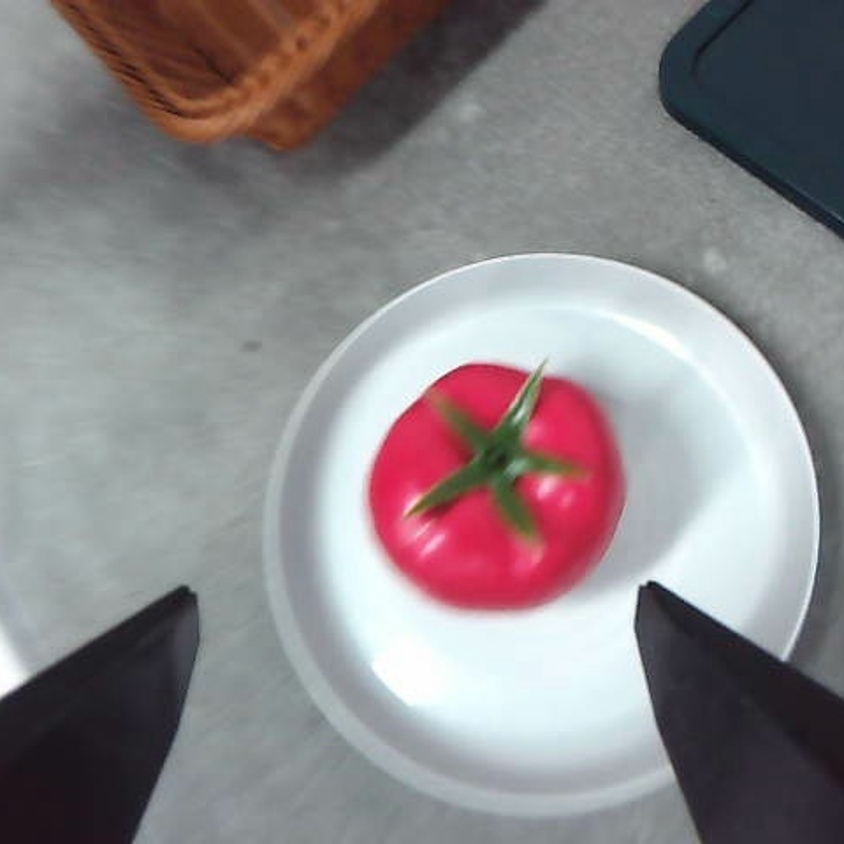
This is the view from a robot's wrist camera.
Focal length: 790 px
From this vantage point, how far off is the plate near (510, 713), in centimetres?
26.7 cm
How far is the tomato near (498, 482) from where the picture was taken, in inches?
9.2 in
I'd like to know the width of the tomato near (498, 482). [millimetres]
78 mm
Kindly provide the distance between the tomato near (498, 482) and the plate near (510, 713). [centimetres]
8.7 cm
